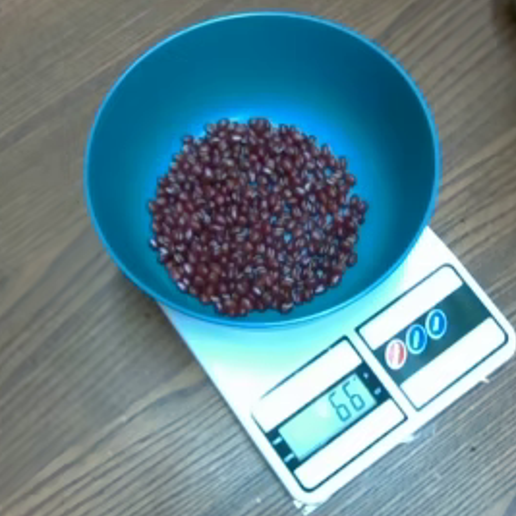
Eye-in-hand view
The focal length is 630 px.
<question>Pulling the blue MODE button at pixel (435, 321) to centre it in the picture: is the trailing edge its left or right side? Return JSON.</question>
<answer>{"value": "right"}</answer>
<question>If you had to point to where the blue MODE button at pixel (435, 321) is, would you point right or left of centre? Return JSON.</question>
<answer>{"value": "right"}</answer>
